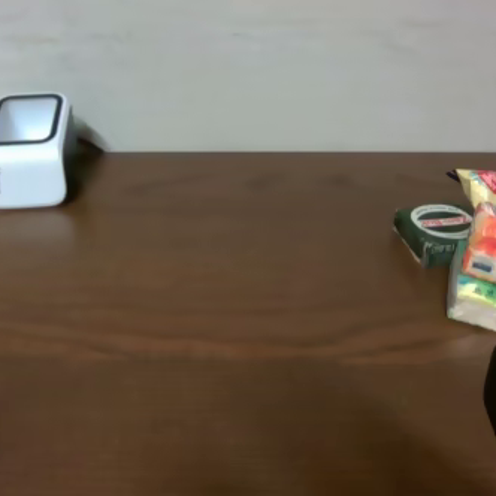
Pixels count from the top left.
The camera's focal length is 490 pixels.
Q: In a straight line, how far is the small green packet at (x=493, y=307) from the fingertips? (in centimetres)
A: The fingertips are 29.9 centimetres from the small green packet at (x=493, y=307).
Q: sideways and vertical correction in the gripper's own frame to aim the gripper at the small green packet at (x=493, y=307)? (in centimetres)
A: In the end effector's frame, pointing the fingers straight at the small green packet at (x=493, y=307) calls for a shift of 18.2 centimetres right and 11.7 centimetres down.
